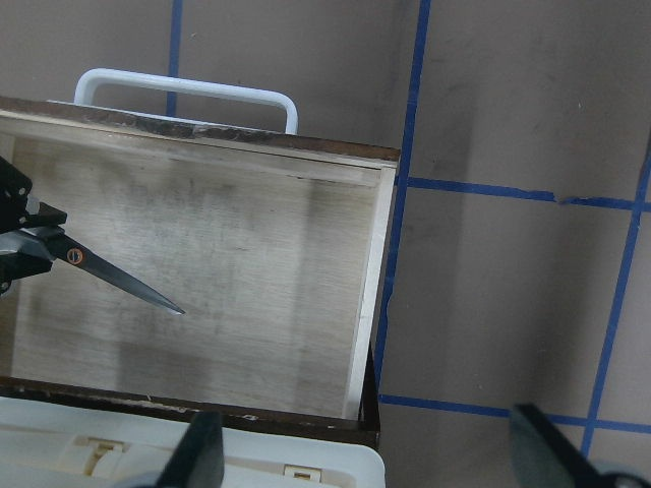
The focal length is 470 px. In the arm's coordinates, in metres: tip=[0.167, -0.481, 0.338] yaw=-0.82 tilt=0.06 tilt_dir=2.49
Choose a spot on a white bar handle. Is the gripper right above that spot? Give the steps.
White bar handle: at (98, 76)
Going straight down, the gripper lands at: (361, 298)
Offset right in the picture: about -0.195 m
Offset up in the picture: about 0.167 m
Picture right, in the arm's axes = (cos(yaw), sin(yaw)) = (cos(-0.82), sin(-0.82)) = (0.682, -0.731)
Picture up, in the arm's axes = (-sin(yaw), cos(yaw)) = (0.731, 0.682)
Move = offset right * picture right + offset up * picture up = -0.195 * (0.682, -0.731) + 0.167 * (0.731, 0.682) = (-0.011, 0.256) m
New position = tip + move = (0.167, -0.481) + (-0.011, 0.256) = (0.156, -0.225) m
Length of the move = sqrt((-0.011)^2 + 0.256^2) = 0.256 m
Lined up (within 0.02 m)? 0.256 >= 0.02, so no
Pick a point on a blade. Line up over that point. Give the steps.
Blade: at (62, 246)
Going straight down, the gripper lands at: (361, 298)
Offset right in the picture: about -0.184 m
Offset up in the picture: about 0.046 m
Picture right, in the arm's axes = (cos(yaw), sin(yaw)) = (cos(-0.82), sin(-0.82)) = (0.682, -0.731)
Picture up, in the arm's axes = (-sin(yaw), cos(yaw)) = (0.731, 0.682)
Move = offset right * picture right + offset up * picture up = -0.184 * (0.682, -0.731) + 0.046 * (0.731, 0.682) = (-0.092, 0.166) m
New position = tip + move = (0.167, -0.481) + (-0.092, 0.166) = (0.075, -0.315) m
Length of the move = sqrt((-0.092)^2 + 0.166^2) = 0.190 m
Already lined up (within 0.02 m)? 0.190 >= 0.02, so no
